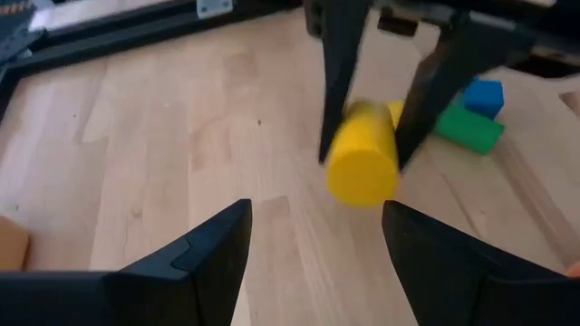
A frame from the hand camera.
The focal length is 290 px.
If the gripper were directly over the yellow cylinder near (363, 162) but should be over the blue block near (484, 91), which way should it shift to correct the error, left or right?
right
False or true: from the camera, it is false that the blue block near (484, 91) is right of the yellow cylinder near (363, 162)?
false
Were both items moved onto the same ray from the camera without changing their distances, which would be the occluded one, the yellow cylinder near (363, 162) or the blue block near (484, 91)?
the blue block
Would shifting the gripper slightly leftward, as seen by the camera, bring it nearer to the green block near (464, 127)?
no
If a function returns true when its first argument is nearer the camera, does `check(the yellow cylinder near (363, 162), the green block near (464, 127))` return true?
yes
